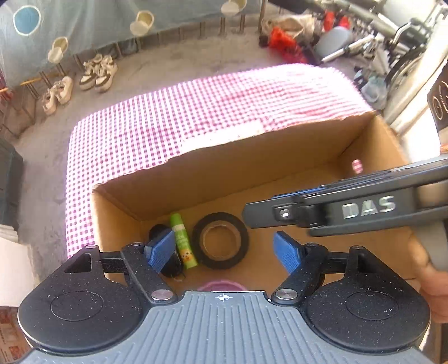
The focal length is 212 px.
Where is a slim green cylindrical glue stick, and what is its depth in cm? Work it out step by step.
Pixel: (182, 241)
Opposite edges: (172, 214), (191, 268)
Apparent size = √((191 − 172)² + (268 − 214)²) = 57 px
Real size ≈ 6.5 cm
Distance from the camera = focal length × real size / apparent size = 212 × 6.5 / 57 = 24.2 cm
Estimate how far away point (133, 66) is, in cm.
103.1
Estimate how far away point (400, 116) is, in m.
0.773
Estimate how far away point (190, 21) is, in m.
0.991
